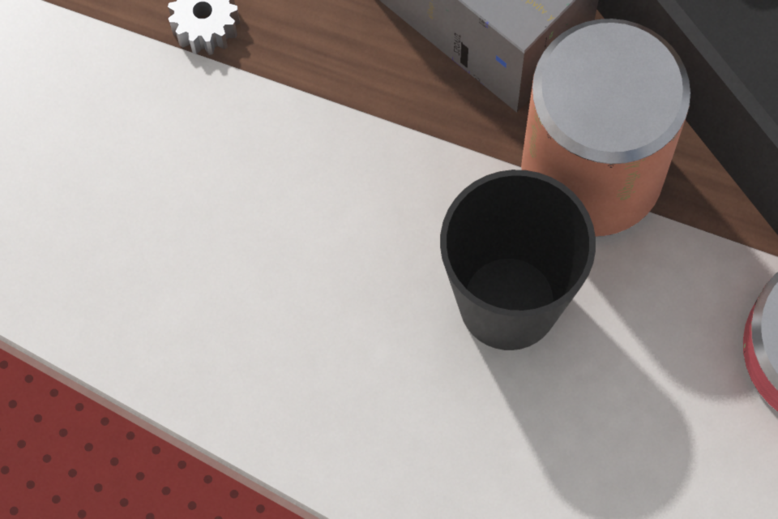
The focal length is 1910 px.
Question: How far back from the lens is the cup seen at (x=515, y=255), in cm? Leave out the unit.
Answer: 97.7

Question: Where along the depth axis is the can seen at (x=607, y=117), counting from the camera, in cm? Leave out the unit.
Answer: 89.1

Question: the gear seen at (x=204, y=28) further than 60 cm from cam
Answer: yes

